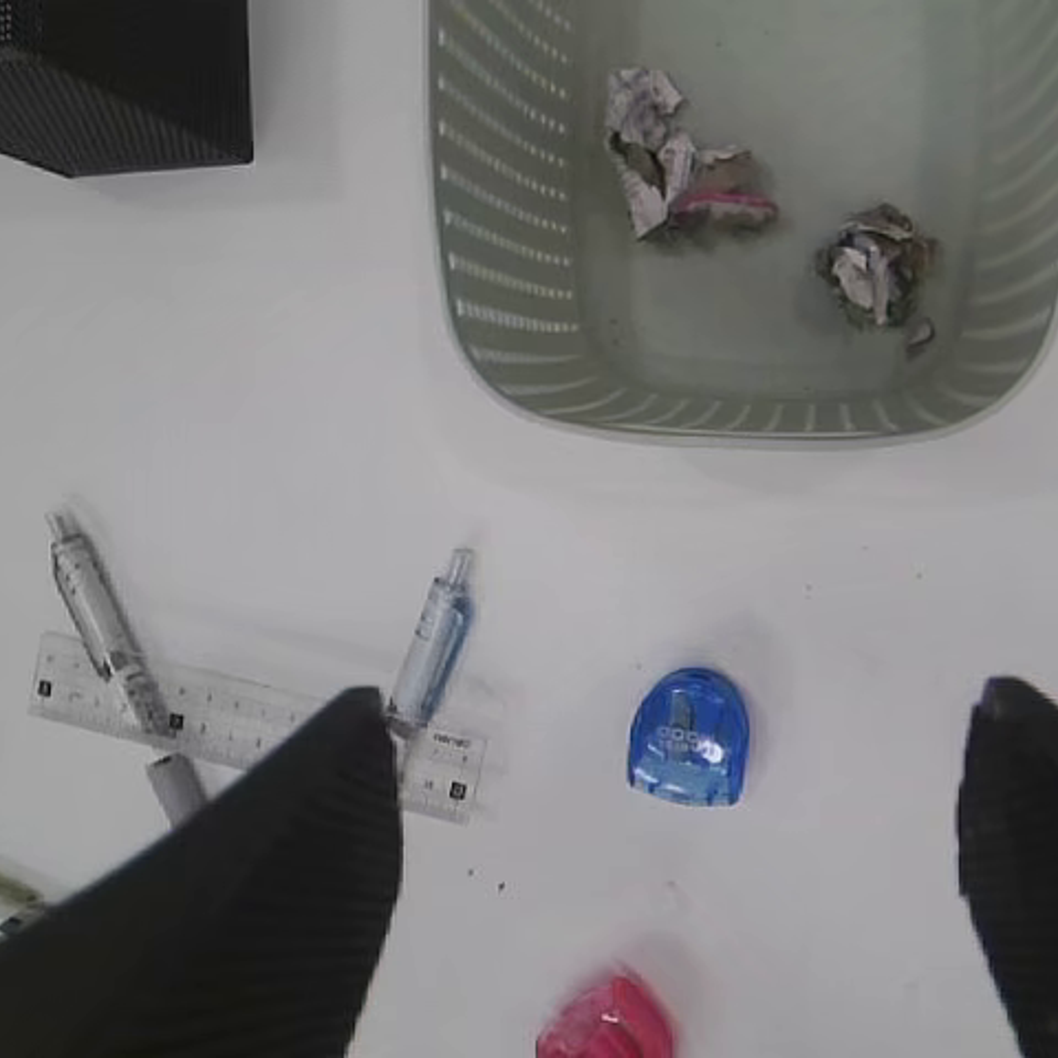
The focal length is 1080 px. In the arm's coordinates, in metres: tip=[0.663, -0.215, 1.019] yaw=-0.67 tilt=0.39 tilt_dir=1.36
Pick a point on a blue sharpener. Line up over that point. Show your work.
Blue sharpener: at (691, 739)
Spot straight below the gripper: (786, 509)
Gap right in the picture ≈ -0.027 m
Gap up in the picture ≈ -0.069 m
Picture right, in the arm's axes = (cos(yaw), sin(yaw)) = (cos(-0.67), sin(-0.67)) = (0.784, -0.621)
Picture up, in the arm's axes = (-sin(yaw), cos(yaw)) = (0.621, 0.784)
Move = gap right × picture right + gap up × picture up = -0.027 × (0.784, -0.621) + (-0.069) × (0.621, 0.784) = (-0.064, -0.037) m
New position = tip + move = (0.663, -0.215) + (-0.064, -0.037) = (0.599, -0.252) m
Length of the move = √((-0.064)² + (-0.037)²) = 0.074 m
Lined up already (within 0.02 m)? 0.074 ≥ 0.02, so no
